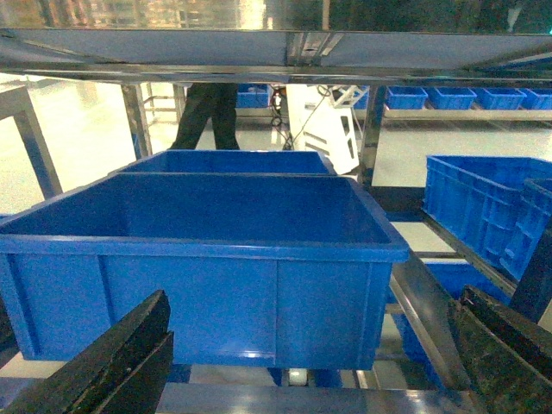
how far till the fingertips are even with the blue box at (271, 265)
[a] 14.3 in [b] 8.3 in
b

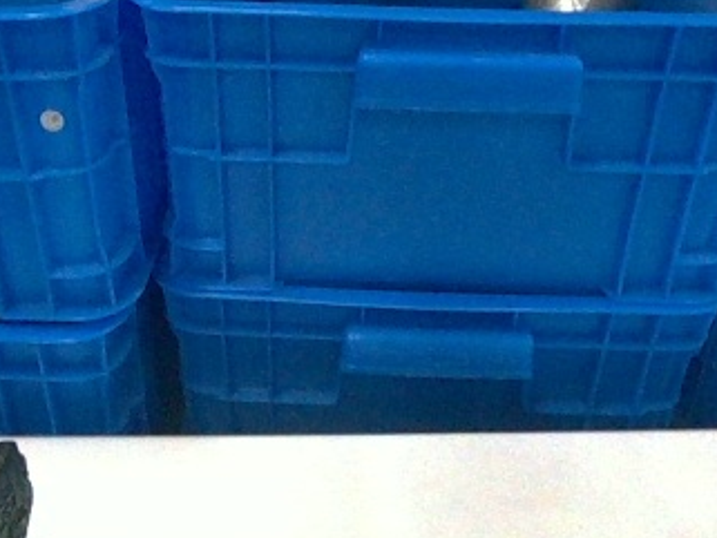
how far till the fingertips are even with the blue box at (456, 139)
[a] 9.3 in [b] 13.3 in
b

